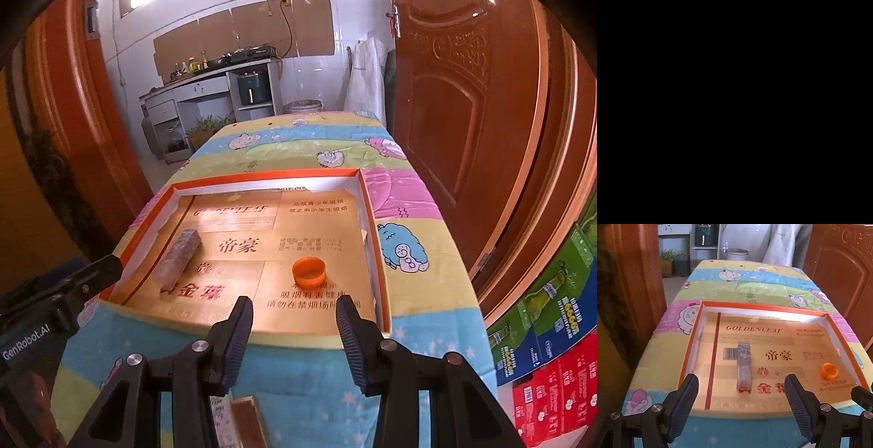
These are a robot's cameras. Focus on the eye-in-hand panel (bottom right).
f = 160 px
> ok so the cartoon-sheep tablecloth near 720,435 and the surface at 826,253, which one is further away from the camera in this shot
The surface at 826,253.
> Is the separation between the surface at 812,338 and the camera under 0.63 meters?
Yes.
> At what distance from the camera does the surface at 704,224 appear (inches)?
55.9 inches.
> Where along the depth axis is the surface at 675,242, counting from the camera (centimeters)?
164.0 centimeters.
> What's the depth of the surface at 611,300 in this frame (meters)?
0.175 meters.
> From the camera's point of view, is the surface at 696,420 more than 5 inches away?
Yes.
